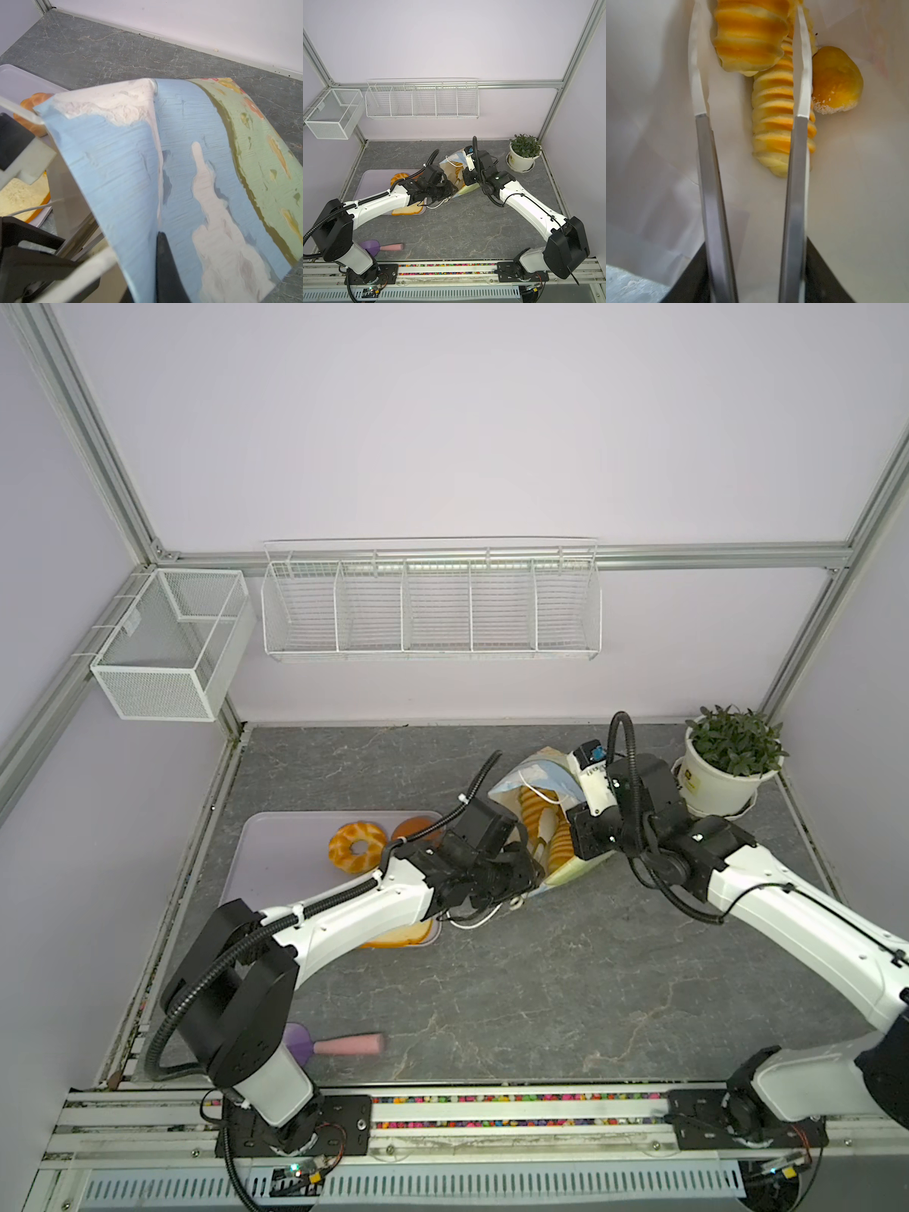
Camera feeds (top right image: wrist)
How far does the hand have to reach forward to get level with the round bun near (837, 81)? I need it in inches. 4.7 in.
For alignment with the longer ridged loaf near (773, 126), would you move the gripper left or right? Right.
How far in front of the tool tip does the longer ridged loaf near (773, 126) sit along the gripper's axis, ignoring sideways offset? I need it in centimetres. 11.2 cm.
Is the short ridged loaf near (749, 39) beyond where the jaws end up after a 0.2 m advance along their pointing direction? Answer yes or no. No.
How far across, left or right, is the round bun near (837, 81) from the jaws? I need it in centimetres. Right by 8.7 cm.
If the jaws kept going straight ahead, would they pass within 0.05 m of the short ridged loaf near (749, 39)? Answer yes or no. No.
